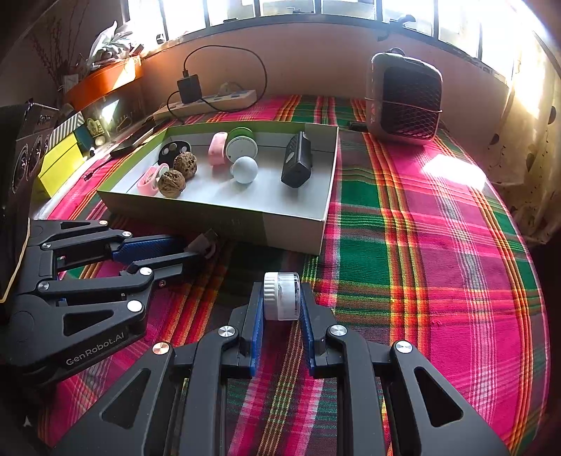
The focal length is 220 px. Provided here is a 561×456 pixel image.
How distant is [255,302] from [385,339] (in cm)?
8.1

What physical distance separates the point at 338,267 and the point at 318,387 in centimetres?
7.9

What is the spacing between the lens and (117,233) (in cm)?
12.0

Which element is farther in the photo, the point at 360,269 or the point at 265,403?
the point at 360,269

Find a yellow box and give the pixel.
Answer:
(63, 158)

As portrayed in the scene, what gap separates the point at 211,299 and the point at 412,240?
15.8 centimetres

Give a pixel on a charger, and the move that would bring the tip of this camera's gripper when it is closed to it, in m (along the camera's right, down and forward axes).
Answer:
(189,89), offset (-0.206, -0.369, 0.250)

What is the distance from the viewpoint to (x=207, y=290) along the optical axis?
0.14 meters

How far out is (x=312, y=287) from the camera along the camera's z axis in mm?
134

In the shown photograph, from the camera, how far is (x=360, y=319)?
11.7cm

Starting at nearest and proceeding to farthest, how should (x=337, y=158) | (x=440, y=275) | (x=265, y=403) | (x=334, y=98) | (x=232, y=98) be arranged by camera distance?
(x=265, y=403), (x=440, y=275), (x=337, y=158), (x=232, y=98), (x=334, y=98)

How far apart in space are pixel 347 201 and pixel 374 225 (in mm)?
35

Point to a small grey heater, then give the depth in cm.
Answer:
[403, 98], 20.1 cm

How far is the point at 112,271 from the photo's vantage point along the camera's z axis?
15.0 cm

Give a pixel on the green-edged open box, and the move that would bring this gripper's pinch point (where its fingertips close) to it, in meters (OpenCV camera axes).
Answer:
[210,219], offset (-0.050, -0.048, 0.021)

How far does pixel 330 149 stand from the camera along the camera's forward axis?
0.23 metres

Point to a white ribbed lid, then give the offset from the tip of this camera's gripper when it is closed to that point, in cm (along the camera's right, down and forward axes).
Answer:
(282, 296), offset (0.1, -0.6, -2.6)

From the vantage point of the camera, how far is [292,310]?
0.10 metres

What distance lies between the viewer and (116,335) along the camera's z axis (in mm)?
63

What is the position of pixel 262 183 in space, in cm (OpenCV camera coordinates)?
(-1.6, -4.9, 20.3)

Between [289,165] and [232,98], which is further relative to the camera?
[232,98]

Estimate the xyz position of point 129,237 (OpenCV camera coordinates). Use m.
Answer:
(-0.103, 0.002, 0.123)
